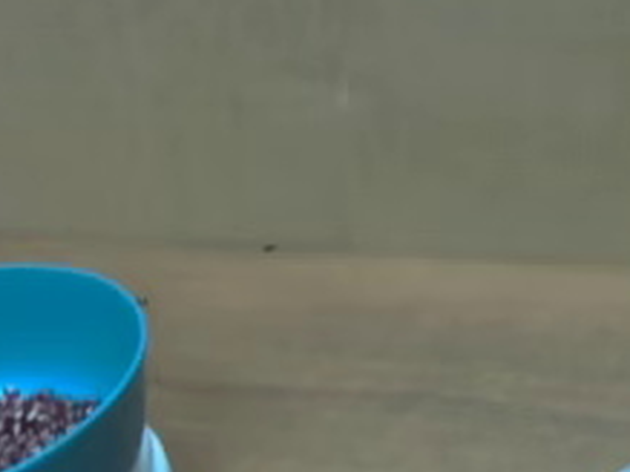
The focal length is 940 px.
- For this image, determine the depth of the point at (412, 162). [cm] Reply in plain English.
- It's 61 cm away.
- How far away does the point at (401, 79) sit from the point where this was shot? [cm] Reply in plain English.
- Around 59 cm.
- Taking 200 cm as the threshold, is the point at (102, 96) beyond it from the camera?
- no
